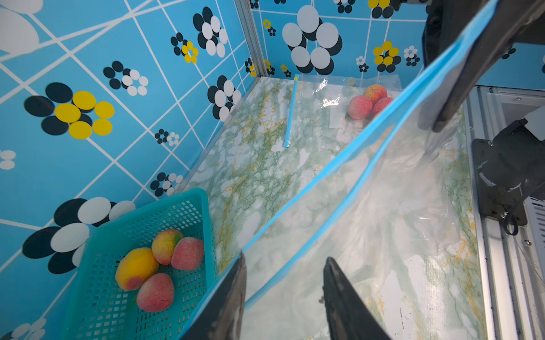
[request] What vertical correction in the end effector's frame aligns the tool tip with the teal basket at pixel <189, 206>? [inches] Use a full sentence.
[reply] The gripper's vertical error to the teal basket at pixel <189, 206>, expressed in its own frame, is 8.2 in down.
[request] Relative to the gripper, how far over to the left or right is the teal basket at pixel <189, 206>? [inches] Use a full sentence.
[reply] With respect to the gripper tips, the lateral displacement of the teal basket at pixel <189, 206> is 8.6 in to the left.
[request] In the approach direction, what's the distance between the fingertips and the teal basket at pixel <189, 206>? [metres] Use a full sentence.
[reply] In the gripper's forward direction, the gap from the tips to the teal basket at pixel <189, 206> measures 0.296 m.
